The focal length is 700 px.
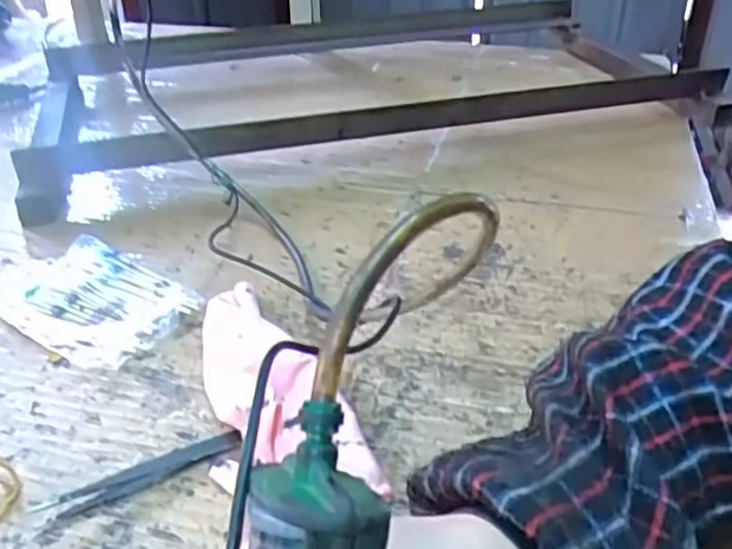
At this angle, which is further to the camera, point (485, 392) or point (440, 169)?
point (440, 169)

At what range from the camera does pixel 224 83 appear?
33.70 inches

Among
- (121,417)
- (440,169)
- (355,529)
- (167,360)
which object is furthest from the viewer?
(440,169)

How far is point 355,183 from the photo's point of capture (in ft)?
1.978

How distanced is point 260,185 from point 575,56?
1.597ft

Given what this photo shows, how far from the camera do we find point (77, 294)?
0.434 meters

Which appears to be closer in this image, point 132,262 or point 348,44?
point 132,262

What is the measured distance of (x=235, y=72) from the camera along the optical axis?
2.794 ft

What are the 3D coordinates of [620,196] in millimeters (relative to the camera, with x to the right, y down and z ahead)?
(209, -64, 579)

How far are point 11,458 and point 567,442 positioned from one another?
26.9 centimetres

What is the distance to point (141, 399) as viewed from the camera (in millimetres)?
380

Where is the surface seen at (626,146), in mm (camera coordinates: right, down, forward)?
(252, -123, 682)

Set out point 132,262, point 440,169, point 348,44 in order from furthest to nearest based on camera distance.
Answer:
point 348,44 > point 440,169 > point 132,262

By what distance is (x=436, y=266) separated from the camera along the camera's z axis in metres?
0.492

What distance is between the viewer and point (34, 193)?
53.8 cm

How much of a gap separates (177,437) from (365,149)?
366mm

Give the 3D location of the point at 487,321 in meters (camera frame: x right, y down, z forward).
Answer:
(0.074, 0.029, 0.433)

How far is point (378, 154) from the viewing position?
649 mm

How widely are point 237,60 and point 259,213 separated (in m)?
0.394

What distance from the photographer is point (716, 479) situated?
0.255 m

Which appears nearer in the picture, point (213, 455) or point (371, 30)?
point (213, 455)

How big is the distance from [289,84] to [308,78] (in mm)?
25

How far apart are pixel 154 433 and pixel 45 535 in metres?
0.069
